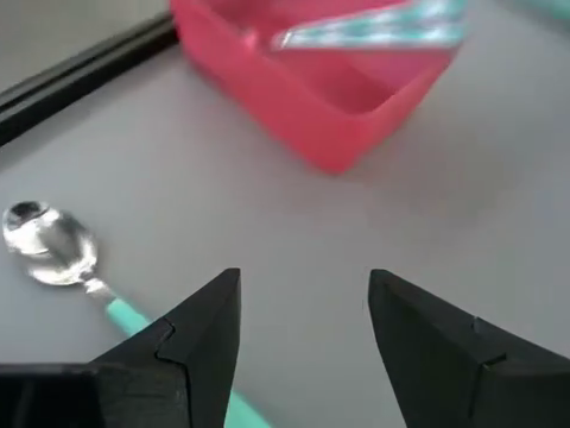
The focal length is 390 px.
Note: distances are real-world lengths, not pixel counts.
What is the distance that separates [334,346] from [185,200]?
128 mm

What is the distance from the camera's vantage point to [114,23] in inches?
12.76

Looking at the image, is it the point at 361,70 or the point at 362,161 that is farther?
the point at 361,70

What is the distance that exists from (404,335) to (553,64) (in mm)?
388

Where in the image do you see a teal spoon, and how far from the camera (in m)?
[80, 264], 0.209 m

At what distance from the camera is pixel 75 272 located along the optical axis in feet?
0.677

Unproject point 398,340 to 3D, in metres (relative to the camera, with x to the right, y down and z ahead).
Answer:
(0.025, 0.028, 0.087)

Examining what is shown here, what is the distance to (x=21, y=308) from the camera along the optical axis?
0.201 meters

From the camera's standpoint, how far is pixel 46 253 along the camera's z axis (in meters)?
0.203

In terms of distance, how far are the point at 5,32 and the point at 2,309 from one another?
244 mm

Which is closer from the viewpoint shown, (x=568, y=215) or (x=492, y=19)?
(x=568, y=215)

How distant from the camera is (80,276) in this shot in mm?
207

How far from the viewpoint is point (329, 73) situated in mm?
311

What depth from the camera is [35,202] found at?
23.2 centimetres

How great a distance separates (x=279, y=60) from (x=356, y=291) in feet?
0.630

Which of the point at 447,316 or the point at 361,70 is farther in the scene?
the point at 361,70

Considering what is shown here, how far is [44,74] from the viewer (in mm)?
270

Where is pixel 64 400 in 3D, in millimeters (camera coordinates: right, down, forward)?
(-20, 17, 34)
